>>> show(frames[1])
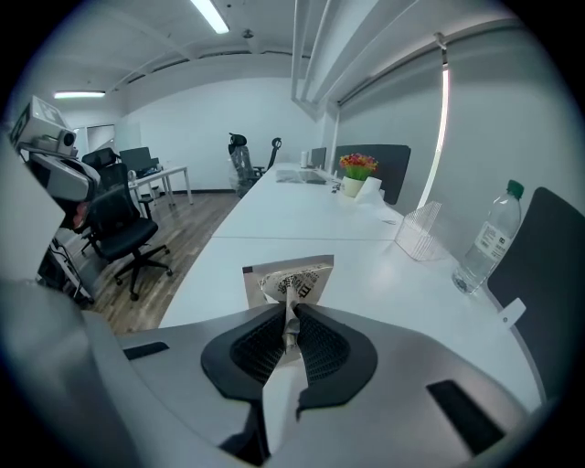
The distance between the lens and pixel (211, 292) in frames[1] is 0.15 m.
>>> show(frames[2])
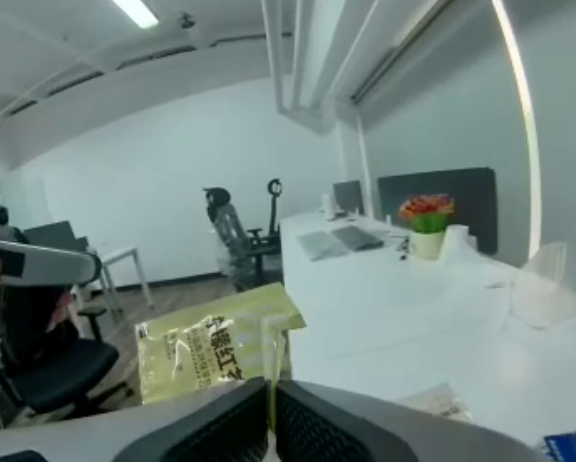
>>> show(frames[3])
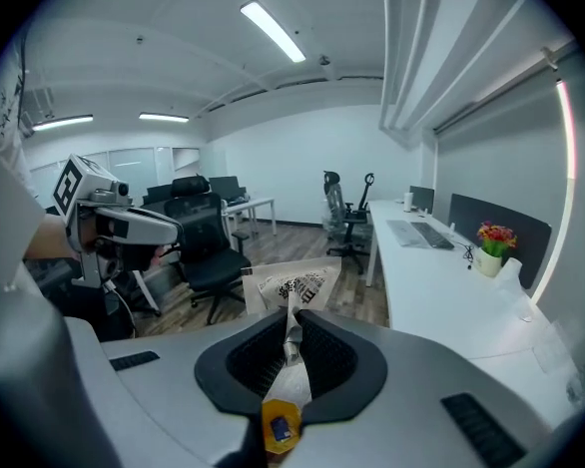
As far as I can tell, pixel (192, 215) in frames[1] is 1.99 m from the camera.
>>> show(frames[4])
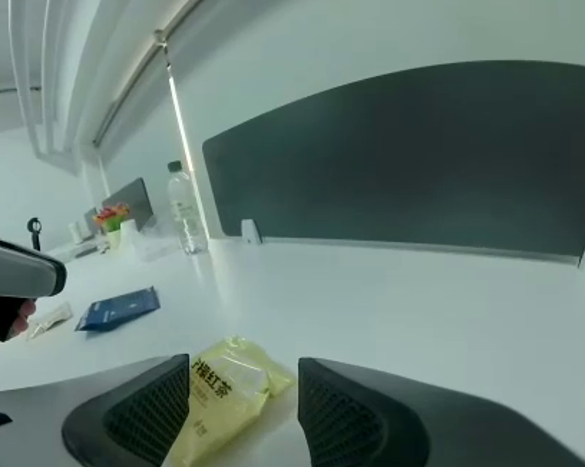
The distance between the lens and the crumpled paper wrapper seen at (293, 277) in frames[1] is 0.11 m.
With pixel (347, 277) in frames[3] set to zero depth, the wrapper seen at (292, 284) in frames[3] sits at -1.50 m.
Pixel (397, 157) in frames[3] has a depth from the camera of 2.21 m.
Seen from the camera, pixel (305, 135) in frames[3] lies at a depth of 2.76 m.
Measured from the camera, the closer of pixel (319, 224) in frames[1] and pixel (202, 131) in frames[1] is pixel (319, 224) in frames[1].
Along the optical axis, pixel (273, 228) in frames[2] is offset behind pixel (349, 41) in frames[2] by 1.14 m.
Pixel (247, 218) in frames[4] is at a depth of 0.46 m.
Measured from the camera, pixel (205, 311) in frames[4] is 0.24 m away.
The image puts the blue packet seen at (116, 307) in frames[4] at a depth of 0.23 m.
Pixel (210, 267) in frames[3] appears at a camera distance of 1.11 m.
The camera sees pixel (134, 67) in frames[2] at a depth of 2.91 m.
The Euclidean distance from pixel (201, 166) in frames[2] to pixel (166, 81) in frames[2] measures 1.30 m.
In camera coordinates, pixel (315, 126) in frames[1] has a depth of 2.34 m.
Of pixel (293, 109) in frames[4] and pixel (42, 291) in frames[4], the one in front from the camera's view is pixel (42, 291) in frames[4].
